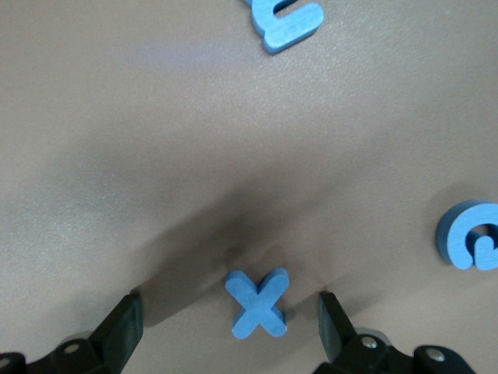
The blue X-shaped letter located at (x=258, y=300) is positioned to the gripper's right.
